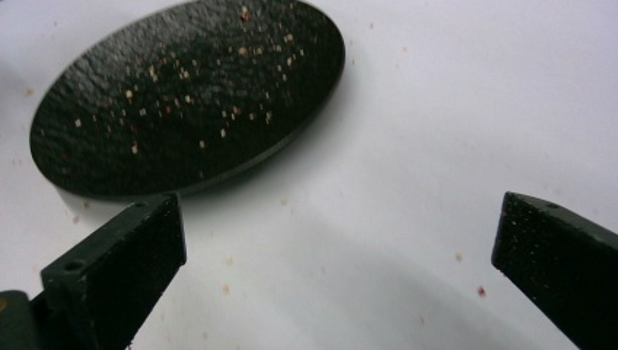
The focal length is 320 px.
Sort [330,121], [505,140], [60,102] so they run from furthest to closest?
[60,102], [330,121], [505,140]

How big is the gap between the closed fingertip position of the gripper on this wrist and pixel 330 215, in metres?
0.047

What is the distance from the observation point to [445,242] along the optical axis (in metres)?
0.140

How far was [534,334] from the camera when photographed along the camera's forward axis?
0.115m

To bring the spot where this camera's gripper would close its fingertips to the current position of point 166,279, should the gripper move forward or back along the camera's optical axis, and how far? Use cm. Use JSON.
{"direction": "back", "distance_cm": 3.6}

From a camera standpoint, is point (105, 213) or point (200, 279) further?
point (105, 213)

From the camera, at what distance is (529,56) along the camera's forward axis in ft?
0.666

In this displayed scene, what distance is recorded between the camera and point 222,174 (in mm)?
153

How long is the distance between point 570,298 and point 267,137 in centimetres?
13.7

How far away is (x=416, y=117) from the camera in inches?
7.37

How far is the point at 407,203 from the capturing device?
15.4cm

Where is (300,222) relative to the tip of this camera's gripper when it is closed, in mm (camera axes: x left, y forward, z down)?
(12, 45, 17)

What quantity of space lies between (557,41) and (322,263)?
0.213m

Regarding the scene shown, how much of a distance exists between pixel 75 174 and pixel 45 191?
0.043m

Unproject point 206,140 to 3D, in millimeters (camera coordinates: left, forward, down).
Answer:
(60, 186, -20)

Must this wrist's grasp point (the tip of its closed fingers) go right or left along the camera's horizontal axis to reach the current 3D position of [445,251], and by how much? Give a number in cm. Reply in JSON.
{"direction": "right", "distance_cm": 5.1}

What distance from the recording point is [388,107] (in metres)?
0.196

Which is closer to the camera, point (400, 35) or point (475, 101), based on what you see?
point (475, 101)

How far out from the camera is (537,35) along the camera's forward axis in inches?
8.42

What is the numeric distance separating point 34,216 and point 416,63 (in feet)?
0.846

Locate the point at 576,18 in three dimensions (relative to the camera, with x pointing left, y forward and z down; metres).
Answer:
(-0.186, 0.218, -0.108)

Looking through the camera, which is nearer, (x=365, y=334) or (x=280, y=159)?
(x=365, y=334)

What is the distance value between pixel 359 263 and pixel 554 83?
0.529 ft

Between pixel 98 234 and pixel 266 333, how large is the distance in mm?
86

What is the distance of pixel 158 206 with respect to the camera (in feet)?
0.255

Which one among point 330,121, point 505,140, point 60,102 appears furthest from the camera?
point 60,102

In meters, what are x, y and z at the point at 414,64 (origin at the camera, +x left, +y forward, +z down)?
(-0.073, 0.216, -0.075)
